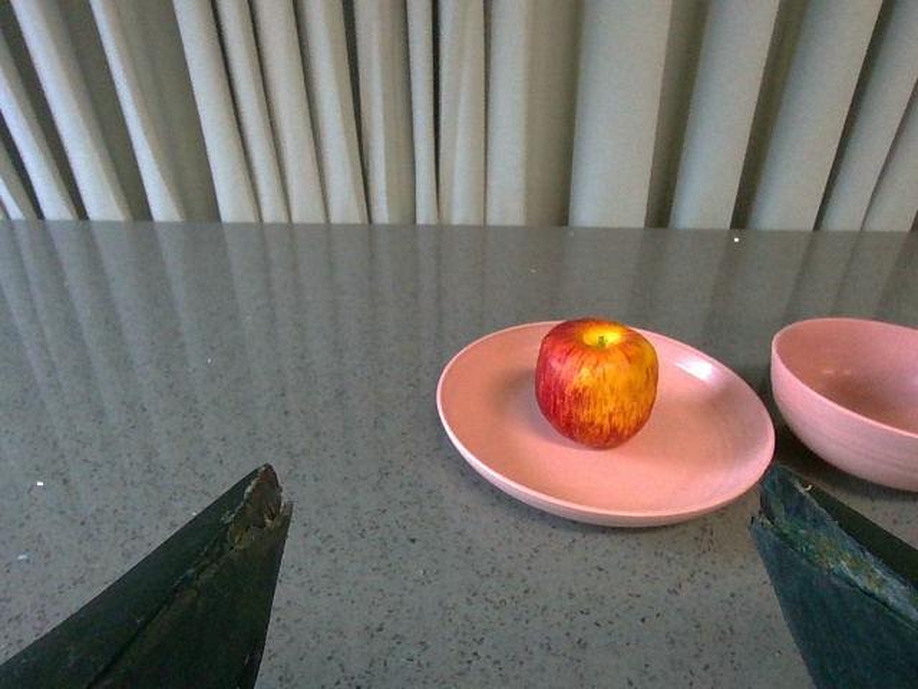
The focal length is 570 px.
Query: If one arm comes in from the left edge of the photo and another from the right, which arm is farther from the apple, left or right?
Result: left
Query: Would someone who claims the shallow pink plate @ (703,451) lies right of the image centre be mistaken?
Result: no
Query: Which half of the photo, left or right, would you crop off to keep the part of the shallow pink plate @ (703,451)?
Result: left
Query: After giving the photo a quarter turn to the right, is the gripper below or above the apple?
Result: above
